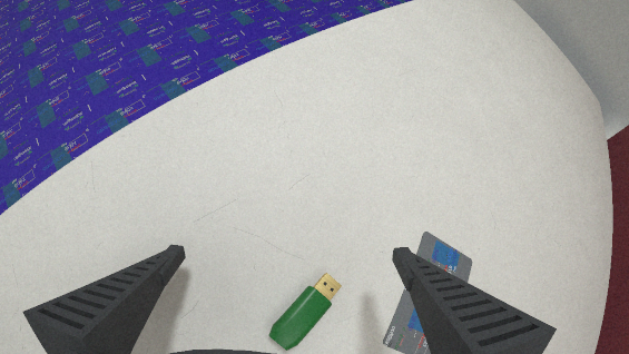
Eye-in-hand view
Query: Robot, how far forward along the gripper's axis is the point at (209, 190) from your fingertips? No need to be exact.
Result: 0.05 m
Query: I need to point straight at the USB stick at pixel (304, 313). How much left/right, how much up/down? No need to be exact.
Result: right 0.01 m / down 0.04 m
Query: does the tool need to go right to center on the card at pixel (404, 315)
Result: yep
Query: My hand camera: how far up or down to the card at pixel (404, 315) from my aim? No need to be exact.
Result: down 0.06 m
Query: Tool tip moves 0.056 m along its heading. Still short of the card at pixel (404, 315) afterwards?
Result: nope
